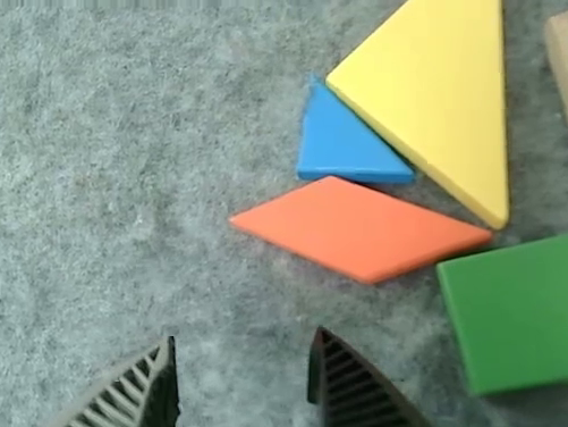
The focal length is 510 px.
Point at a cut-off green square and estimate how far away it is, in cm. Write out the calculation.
Position in the image: (523, 307)
Edges: (512, 247), (535, 385)
Size in pixels = √((535 − 512)² + (385 − 247)²) = 140 px
Real size ≈ 3.1 cm
Distance from the camera = focal length × real size ÷ size in pixels = 510 × 3.1 ÷ 140 = 11.3 cm
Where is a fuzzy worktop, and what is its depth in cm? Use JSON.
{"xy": [35, 170], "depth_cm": 19.1}
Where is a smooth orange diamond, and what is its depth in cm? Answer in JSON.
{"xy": [358, 227], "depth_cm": 13.7}
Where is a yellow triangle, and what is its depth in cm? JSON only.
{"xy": [438, 97], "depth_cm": 13.7}
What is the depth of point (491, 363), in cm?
11.8
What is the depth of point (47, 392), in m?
0.173
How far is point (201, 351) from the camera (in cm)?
15.8
